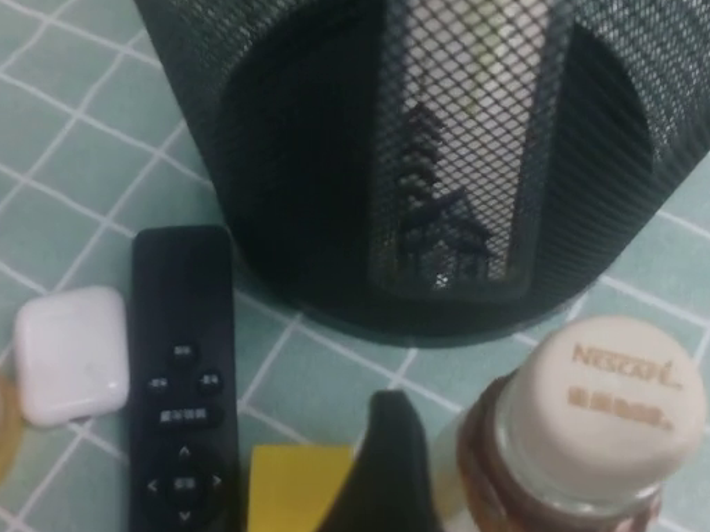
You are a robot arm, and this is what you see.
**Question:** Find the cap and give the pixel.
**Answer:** column 598, row 387

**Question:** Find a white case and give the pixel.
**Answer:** column 72, row 353

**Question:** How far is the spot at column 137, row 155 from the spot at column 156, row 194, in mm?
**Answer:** 24

